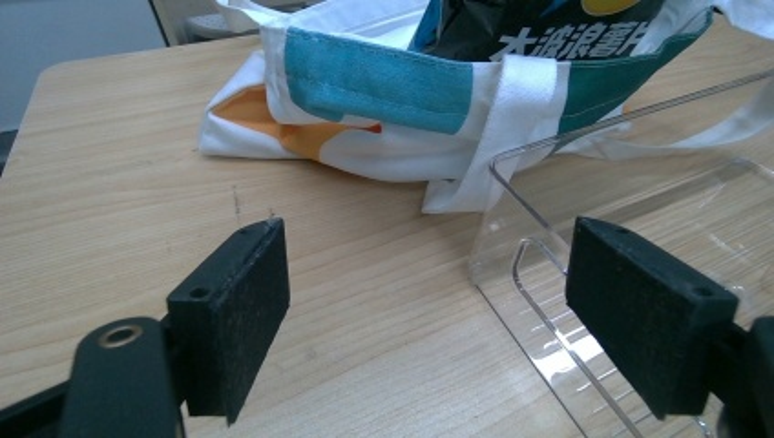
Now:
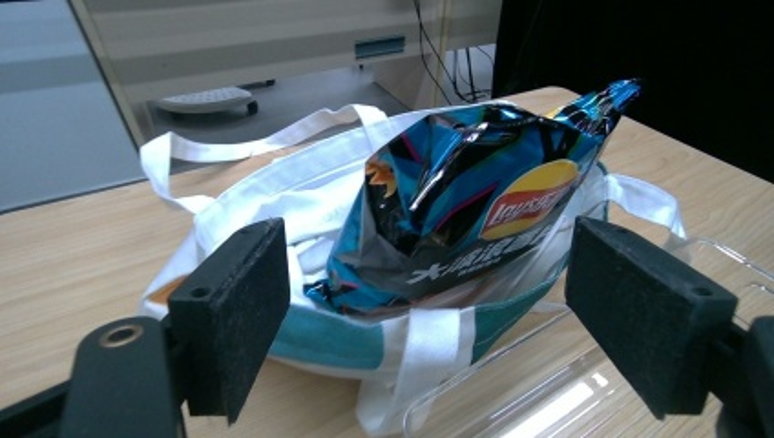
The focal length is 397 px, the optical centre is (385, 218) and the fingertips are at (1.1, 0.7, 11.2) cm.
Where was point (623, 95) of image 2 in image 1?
out of view
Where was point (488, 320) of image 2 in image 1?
[583, 83]
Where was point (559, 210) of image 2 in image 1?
[659, 1]
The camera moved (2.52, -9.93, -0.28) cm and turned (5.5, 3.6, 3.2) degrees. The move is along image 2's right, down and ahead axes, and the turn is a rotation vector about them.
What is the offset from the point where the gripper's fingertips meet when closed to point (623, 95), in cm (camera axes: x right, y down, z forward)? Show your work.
In image 1: out of view, so can't triangulate
Estimated depth ≈ 20.8 cm
Right of the camera = (x - centre x) * depth / focal length = (623 - 385) * 20.8 / 397 = 12.5 cm
Down from the camera = (y - centre y) * depth / focal length = (95 - 218) * 20.8 / 397 = -6.4 cm
Offset = (right, down, depth) - fingertips = (12.5, -6.4, 20.8) - (1.1, 0.7, 11.2) = (11.4, -7.1, 9.6) cm
Between the fingers? no
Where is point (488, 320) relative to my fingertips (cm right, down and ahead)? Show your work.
In image 1: (583, 83)
Lens distortion: small
With the camera's turn undone = (583, 83) rotated by (-5.5, -3.6, -3.2) degrees = (541, 118)
Parallax in y = 118 - 320 = -202 px
Pixels from centre = 118 - 218 = -100 px
Depth = (focal length * move down - pixels from centre * move ahead) / parallax = (397 * (-9.93) - (-100) * (-0.28)) / (-202) = (-3942.21 - 28) / (-202) = -3970.21 / (-202) = 19.7 cm
Right of the camera = (x - centre x) * depth / focal length = (488 - 385) * 19.7 / 397 = 5.1 cm
Down from the camera = (y - centre y) * depth / focal length = (320 - 218) * 19.7 / 397 = 5.1 cm
Offset = (right, down, depth) - fingertips = (5.1, 5.1, 19.7) - (1.1, 0.7, 11.2) = (4.0, 4.4, 8.5) cm
Between the fingers? no
